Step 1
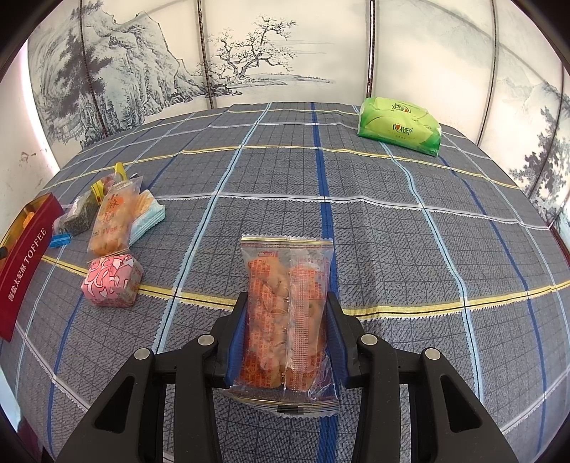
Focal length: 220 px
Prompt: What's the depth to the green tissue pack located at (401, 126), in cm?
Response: 25.9 cm

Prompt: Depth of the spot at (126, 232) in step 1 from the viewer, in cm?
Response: 14.8 cm

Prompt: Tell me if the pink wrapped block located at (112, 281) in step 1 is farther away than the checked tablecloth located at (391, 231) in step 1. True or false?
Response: false

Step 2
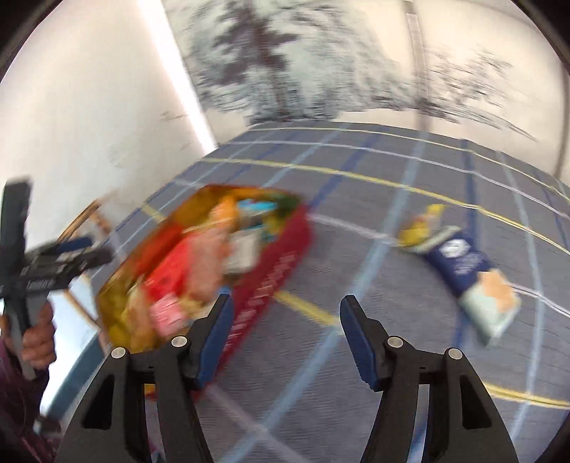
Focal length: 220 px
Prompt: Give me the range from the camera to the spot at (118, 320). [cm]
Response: 20.9 cm

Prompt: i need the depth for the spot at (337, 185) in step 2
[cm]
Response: 30.5 cm

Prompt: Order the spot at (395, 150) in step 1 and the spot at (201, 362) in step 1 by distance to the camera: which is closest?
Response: the spot at (201, 362) in step 1

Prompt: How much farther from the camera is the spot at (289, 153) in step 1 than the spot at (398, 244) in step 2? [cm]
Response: 5.6 cm

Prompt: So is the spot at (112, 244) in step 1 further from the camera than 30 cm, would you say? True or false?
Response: false

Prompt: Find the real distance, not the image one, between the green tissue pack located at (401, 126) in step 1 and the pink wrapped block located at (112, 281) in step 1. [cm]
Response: 37.8 cm

